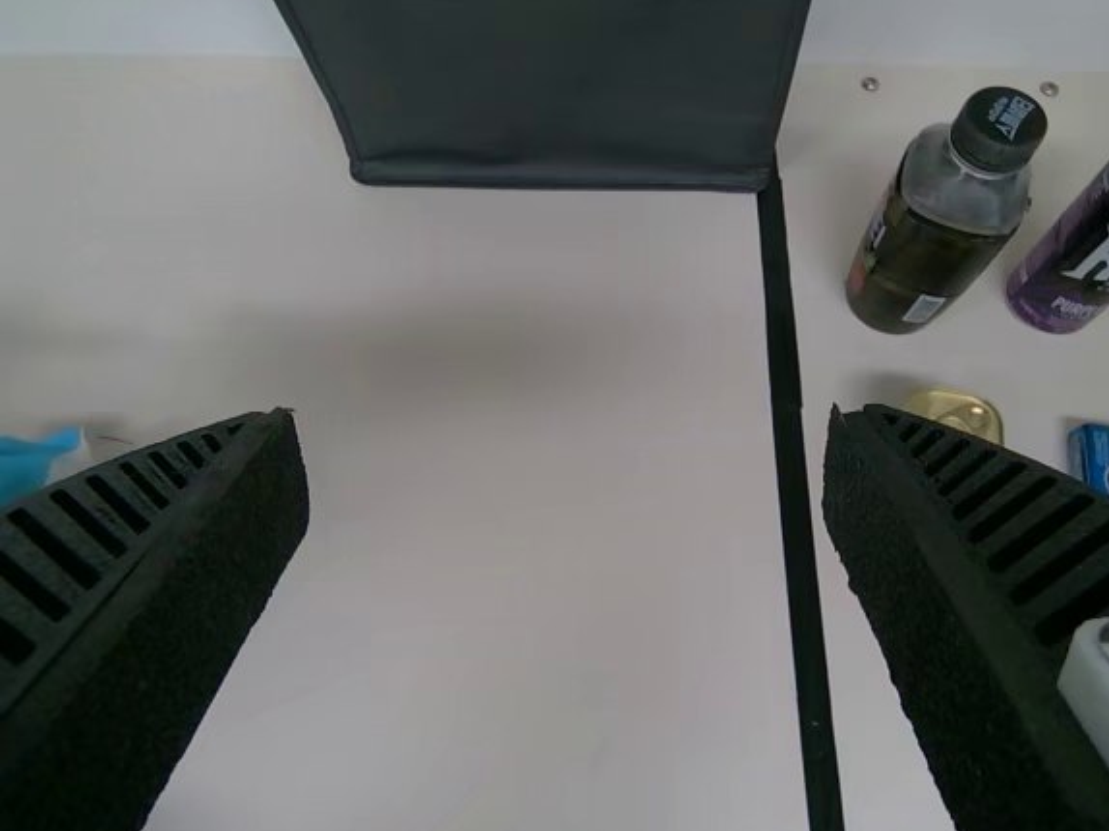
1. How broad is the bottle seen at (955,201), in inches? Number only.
2.7
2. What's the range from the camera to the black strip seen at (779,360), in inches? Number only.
19.3
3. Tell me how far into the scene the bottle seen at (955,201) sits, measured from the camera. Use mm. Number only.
385
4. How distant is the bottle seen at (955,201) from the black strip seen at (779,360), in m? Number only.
0.147
